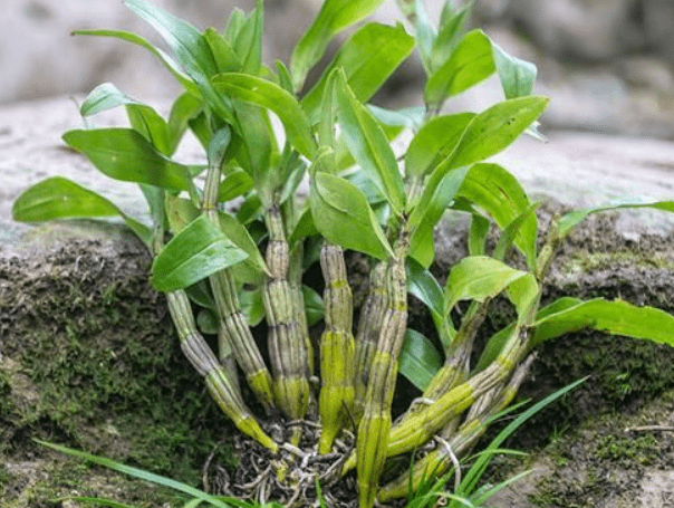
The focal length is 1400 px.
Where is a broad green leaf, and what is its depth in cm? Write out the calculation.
Location: (369, 146)
Endpoints: (338, 80), (402, 209)
Apparent size = √((402 - 338)² + (209 - 80)²) = 144 px
Actual size ≈ 8.0 cm
Depth = focal length × actual size / apparent size = 1400 × 8.0 / 144 = 77.8 cm
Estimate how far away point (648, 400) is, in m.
0.866
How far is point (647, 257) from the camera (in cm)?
91.4
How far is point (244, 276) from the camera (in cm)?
84.2
